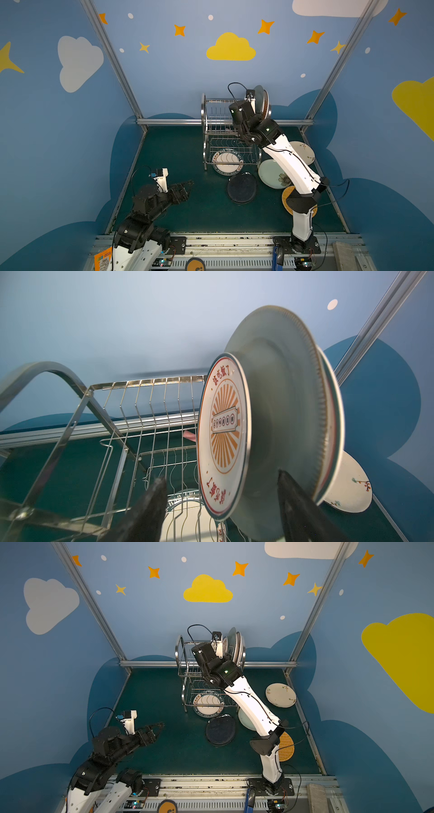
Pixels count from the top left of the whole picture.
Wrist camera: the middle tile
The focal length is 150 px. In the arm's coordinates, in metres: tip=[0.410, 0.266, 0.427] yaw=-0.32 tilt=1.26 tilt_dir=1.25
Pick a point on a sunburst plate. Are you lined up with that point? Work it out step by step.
Sunburst plate: pixel (222, 430)
Going straight down, the gripper lands at: (216, 510)
Offset right in the image ~ 0.007 m
Offset up in the image ~ 0.065 m
Image right, in the arm's axes = (cos(yaw), sin(yaw)) = (cos(-0.32), sin(-0.32)) = (0.949, -0.315)
Image up, in the arm's axes = (-sin(yaw), cos(yaw)) = (0.315, 0.949)
Move = offset right * image right + offset up * image up = 0.007 * (0.949, -0.315) + 0.065 * (0.315, 0.949) = (0.027, 0.059) m
Target = tip + move = (0.410, 0.266) + (0.027, 0.059) = (0.437, 0.325) m
Distance to move = sqrt(0.027**2 + 0.059**2) = 0.065 m
Lined up (within 0.02 m)? 0.065 >= 0.02, so no
